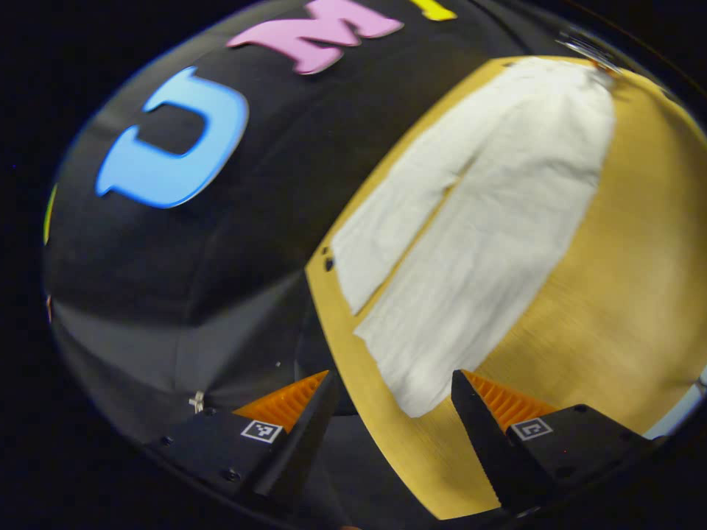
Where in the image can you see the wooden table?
(644, 280)

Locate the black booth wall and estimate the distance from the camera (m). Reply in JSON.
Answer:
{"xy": [216, 244], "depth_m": 0.446}

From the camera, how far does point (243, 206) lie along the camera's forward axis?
43.1 cm

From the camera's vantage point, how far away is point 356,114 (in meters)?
0.406

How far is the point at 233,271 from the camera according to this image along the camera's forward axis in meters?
0.504

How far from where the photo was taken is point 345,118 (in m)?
0.405

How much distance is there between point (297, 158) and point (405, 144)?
0.828ft

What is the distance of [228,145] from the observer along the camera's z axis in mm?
331

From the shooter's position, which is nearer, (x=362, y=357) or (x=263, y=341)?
(x=362, y=357)

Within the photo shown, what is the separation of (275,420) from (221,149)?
45.0 cm

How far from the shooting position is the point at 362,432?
0.520 m

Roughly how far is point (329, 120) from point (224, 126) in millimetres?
211

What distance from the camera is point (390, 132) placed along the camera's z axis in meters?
0.471

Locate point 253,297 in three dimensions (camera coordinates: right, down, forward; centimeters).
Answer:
(-25.8, 9.2, 56.2)

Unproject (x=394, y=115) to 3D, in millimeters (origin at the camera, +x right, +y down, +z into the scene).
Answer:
(77, -397, 440)

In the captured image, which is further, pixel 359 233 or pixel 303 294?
pixel 303 294

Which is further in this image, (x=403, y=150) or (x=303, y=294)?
(x=303, y=294)

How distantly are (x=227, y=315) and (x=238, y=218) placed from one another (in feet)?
0.901

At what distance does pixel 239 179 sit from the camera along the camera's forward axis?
39.1 cm
